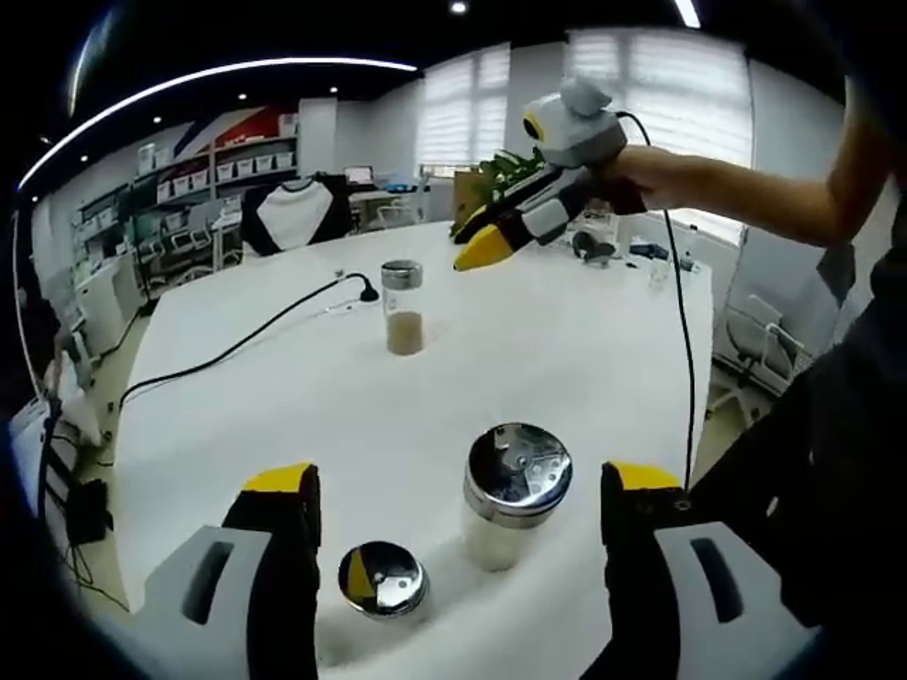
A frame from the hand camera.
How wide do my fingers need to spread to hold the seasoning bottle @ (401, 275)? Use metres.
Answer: 0.047 m
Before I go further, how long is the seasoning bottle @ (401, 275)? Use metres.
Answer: 0.129 m
